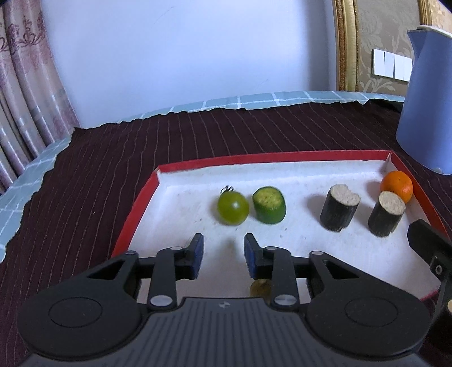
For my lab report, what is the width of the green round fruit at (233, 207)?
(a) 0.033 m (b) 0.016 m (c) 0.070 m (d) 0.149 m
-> (a) 0.033 m
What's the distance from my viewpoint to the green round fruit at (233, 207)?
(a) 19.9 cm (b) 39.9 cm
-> (a) 19.9 cm
